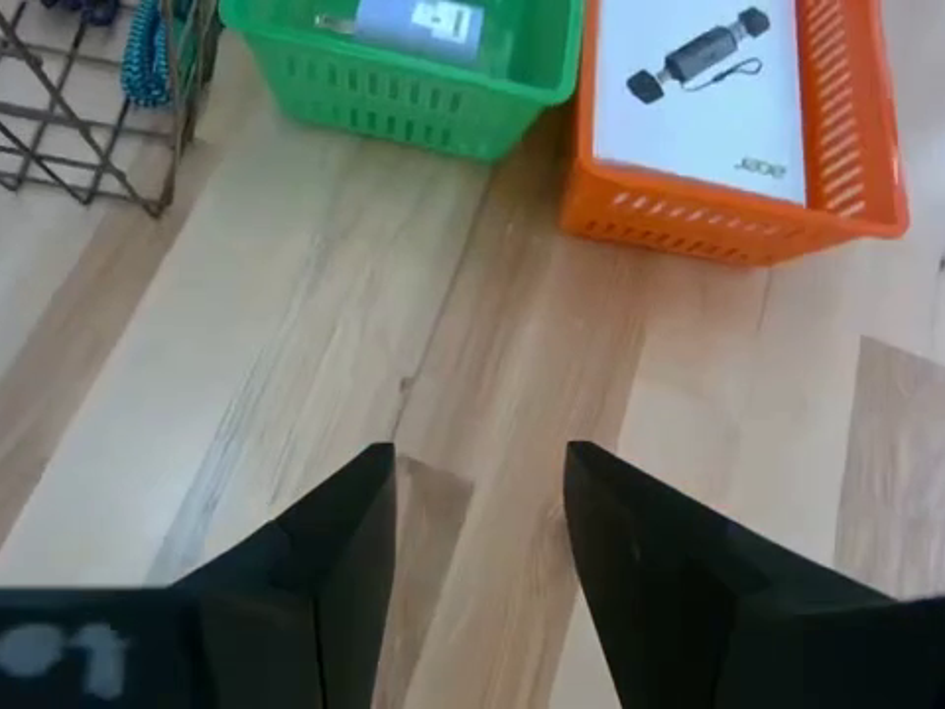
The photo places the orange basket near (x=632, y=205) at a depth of 22.1 centimetres.
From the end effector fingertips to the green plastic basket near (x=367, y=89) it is 16.1 centimetres.
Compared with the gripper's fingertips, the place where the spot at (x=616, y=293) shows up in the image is higher.
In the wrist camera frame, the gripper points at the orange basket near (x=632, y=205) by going up.
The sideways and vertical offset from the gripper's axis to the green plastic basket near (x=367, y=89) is 3.2 centimetres to the left and 6.9 centimetres up.
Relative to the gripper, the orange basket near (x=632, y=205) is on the right.
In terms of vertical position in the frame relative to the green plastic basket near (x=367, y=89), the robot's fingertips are further down.
